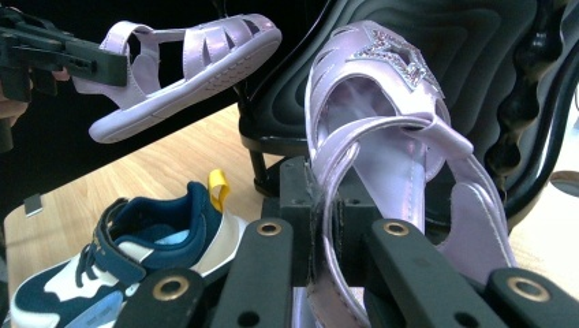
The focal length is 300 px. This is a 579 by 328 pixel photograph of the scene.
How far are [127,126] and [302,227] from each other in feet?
0.67

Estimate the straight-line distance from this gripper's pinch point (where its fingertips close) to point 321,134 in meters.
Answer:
0.03

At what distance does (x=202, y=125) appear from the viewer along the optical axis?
0.57m

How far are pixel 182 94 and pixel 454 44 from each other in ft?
0.78

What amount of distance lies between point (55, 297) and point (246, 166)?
262mm

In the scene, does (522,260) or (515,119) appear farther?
(522,260)

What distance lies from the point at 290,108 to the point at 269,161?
0.14m

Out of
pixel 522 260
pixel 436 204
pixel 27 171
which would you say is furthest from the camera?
pixel 27 171

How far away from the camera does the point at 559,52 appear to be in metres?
0.12

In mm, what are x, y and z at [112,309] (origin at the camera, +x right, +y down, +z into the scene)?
(-143, 118, 240)

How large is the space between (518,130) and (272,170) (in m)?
0.29

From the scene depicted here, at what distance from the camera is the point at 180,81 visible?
0.23 metres

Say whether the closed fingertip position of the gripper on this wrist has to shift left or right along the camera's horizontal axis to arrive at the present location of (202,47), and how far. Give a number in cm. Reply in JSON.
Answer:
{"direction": "left", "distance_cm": 7.2}

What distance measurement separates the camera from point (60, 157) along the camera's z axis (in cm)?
58.2

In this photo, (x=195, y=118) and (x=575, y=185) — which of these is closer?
(x=575, y=185)

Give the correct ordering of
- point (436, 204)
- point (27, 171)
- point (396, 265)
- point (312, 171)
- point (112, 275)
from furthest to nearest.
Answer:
point (27, 171) > point (112, 275) > point (436, 204) > point (312, 171) > point (396, 265)

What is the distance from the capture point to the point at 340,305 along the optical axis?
82 millimetres

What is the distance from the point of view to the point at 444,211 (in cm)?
18.7

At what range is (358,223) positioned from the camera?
0.267ft

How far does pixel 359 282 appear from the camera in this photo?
82 mm

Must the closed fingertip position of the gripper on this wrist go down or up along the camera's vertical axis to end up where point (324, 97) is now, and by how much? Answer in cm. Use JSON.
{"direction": "up", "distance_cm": 3.5}

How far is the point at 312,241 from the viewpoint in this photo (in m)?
0.08

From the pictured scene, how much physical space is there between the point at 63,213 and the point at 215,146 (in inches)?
9.26

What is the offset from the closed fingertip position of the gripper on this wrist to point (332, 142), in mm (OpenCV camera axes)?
(9, -17, 6)

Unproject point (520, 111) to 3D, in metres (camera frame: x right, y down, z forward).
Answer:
(0.108, -0.025, 0.137)

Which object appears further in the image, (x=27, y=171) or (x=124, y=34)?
(x=27, y=171)

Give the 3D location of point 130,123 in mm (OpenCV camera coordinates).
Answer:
(-123, -32, 229)
